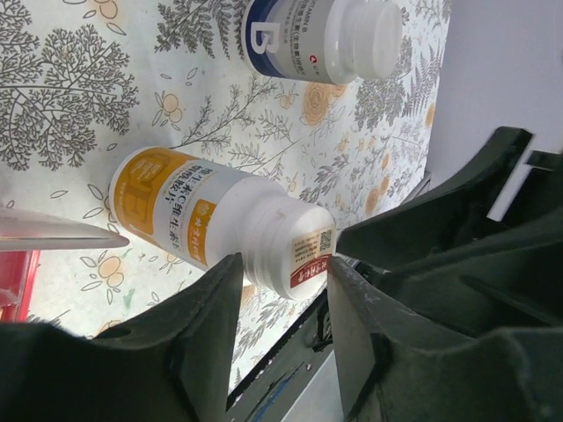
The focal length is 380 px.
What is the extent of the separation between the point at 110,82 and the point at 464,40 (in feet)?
1.956

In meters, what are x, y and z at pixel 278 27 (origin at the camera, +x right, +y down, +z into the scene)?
(-0.002, -0.104, 0.215)

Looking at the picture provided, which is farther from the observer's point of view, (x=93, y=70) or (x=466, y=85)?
(x=466, y=85)

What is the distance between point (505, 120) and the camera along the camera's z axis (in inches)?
24.26

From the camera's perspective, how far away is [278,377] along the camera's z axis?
42.5cm

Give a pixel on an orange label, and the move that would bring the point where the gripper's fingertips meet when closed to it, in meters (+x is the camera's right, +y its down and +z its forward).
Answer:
(204, 220), offset (-0.033, -0.016, 0.009)

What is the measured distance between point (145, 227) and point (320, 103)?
0.684 feet

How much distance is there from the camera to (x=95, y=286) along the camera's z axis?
202 millimetres

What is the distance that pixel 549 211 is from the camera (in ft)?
0.581

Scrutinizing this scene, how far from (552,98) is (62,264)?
67.3 centimetres

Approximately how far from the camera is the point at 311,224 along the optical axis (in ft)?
0.488

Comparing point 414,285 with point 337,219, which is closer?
point 414,285

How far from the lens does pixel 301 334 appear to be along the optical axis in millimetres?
439

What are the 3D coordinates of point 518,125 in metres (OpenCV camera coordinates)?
(0.388, -0.140, 0.608)

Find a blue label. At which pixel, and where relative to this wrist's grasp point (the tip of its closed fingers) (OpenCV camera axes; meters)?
(323, 40), offset (0.022, -0.111, 0.052)

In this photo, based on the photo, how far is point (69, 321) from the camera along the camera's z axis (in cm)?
19.5

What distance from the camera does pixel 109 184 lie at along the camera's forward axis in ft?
0.631

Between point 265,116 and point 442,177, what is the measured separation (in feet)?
1.825

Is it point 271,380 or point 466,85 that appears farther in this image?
point 466,85
